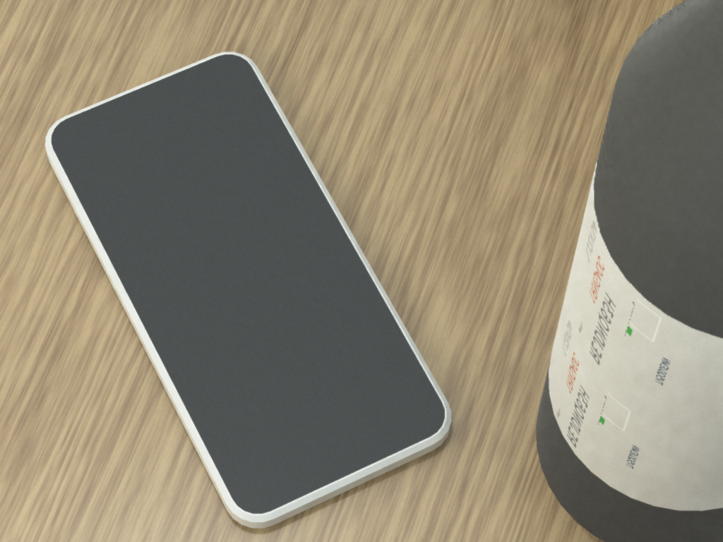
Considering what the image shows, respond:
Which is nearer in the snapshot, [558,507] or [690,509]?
[690,509]

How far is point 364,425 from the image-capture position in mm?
662

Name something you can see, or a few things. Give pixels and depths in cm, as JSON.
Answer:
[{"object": "phone", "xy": [247, 289], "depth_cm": 68.2}]

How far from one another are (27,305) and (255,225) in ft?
0.24

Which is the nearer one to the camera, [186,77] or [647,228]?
[647,228]

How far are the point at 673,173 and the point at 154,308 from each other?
0.23 m

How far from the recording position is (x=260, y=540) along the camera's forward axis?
2.147 feet

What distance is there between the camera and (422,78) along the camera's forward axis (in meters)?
0.73

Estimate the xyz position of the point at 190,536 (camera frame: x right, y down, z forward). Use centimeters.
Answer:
(-5.0, 7.8, 65.4)

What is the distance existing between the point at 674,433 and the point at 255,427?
0.14 meters

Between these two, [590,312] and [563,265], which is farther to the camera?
[563,265]

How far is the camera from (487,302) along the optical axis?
0.69 meters

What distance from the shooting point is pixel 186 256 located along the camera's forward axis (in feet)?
2.25

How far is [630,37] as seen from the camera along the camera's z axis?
0.73m

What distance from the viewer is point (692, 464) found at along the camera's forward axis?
0.59 m

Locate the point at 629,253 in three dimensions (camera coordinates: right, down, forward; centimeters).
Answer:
(6.2, -0.4, 51.8)

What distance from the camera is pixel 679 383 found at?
549 mm
